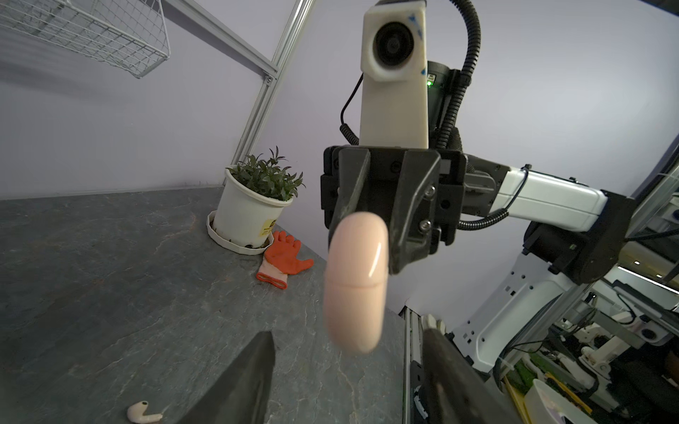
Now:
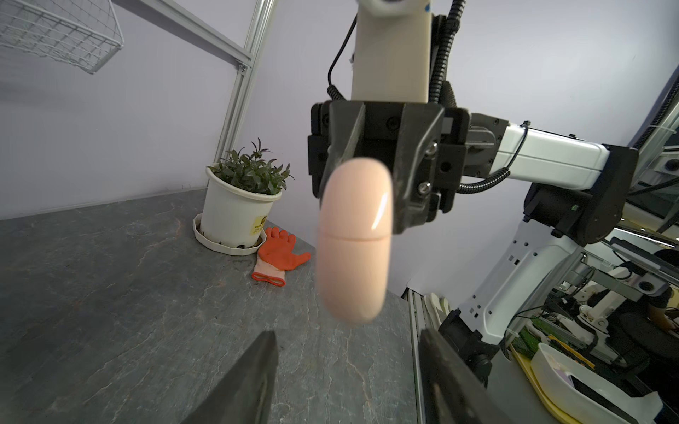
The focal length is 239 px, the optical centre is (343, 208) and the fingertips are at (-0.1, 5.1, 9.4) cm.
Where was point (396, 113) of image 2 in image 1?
[399, 158]
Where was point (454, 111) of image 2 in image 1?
[453, 154]
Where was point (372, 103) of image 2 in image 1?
[377, 149]
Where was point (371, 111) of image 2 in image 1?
[376, 157]
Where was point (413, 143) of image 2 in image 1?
[410, 191]
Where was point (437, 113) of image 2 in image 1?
[434, 161]
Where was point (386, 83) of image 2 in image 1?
[389, 132]
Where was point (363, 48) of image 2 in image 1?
[368, 101]
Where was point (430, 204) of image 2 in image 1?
[432, 238]
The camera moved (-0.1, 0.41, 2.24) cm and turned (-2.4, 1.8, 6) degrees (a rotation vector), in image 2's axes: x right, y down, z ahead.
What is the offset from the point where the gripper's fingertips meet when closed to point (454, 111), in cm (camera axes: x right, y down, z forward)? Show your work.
Same point in image 1: (453, 154)
Lens distortion: small, but non-square pixels can throw off triangulation
Estimated depth ~ 14.8 cm
Right of the camera ~ 6.9 cm
Down from the camera ~ -5.7 cm
Offset = (right, down, depth) - fingertips = (6.9, -5.7, 14.8) - (-0.1, 5.1, 9.4) = (7.0, -10.8, 5.4) cm
Between the fingers? no
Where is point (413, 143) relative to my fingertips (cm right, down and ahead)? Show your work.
Same point in image 1: (410, 191)
Lens distortion: small, but non-square pixels can throw off triangulation
Estimated depth ~ 10.3 cm
Right of the camera ~ 3.0 cm
Down from the camera ~ -2.6 cm
Offset = (right, down, depth) - fingertips = (3.0, -2.6, 10.3) - (-0.1, 5.1, 9.4) = (3.1, -7.7, 0.9) cm
Between the fingers? no
